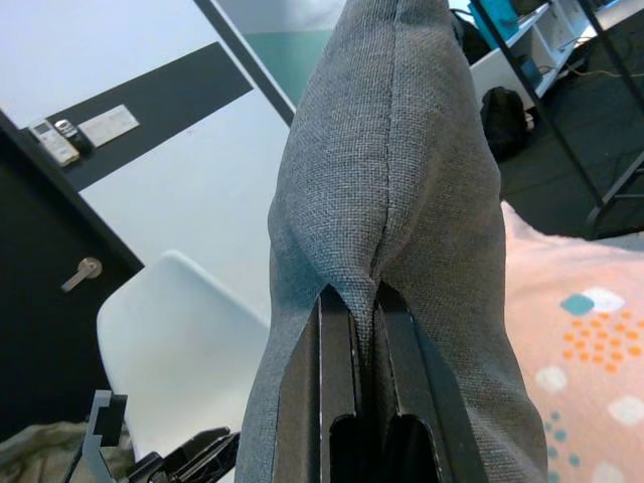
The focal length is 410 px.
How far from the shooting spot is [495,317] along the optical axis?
13.3 centimetres

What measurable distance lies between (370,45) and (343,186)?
1.91 inches

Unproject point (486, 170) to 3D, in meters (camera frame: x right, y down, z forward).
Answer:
(0.055, -0.022, 0.137)

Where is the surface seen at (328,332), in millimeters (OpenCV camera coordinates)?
(1, 19, 81)

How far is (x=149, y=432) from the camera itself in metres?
0.849

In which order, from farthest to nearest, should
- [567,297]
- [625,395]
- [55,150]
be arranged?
[55,150] > [567,297] > [625,395]

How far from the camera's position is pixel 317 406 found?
68mm

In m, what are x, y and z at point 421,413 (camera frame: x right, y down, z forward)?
(0.016, 0.029, 0.067)

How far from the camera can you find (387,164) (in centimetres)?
10.4

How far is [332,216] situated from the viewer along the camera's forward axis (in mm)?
101

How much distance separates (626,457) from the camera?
0.885 feet

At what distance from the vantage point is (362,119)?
0.363ft

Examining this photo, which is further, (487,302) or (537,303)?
(537,303)

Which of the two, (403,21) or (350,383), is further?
(403,21)

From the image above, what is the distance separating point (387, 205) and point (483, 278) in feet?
0.176

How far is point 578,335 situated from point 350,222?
362 mm

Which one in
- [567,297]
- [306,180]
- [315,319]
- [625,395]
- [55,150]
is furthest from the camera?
[55,150]

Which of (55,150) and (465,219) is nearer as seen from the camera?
(465,219)

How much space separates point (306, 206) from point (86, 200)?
4.580 feet

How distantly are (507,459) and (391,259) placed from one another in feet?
0.179

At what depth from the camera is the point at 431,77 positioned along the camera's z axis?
0.119 meters

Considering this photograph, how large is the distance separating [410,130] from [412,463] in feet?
0.258

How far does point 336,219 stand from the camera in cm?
10.0
